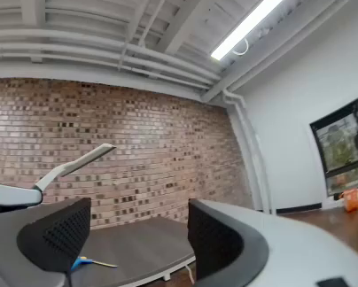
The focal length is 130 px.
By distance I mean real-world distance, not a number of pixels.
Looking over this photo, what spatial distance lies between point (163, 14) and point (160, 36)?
0.393 m

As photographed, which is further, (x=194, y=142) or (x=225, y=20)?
(x=194, y=142)

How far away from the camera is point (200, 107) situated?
3.787 m

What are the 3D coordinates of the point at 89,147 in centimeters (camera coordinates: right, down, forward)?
(-128.8, 8.1, 168.3)

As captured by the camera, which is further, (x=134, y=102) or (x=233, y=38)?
(x=134, y=102)

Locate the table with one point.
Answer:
[129, 251]

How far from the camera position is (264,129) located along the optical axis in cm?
401.4

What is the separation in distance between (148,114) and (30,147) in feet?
6.878

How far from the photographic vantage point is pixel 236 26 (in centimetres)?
148.1

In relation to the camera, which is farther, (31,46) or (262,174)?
(262,174)

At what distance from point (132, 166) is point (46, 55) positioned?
2013mm

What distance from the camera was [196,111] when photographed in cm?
359.3

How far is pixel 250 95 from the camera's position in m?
4.053

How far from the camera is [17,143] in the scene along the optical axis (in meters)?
0.976

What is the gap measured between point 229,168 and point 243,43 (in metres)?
3.101

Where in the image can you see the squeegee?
[73, 164]

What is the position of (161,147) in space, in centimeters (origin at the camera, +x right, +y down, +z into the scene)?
(-31.8, 7.8, 252.6)

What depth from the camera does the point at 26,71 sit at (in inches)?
35.16

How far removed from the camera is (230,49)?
1939 millimetres
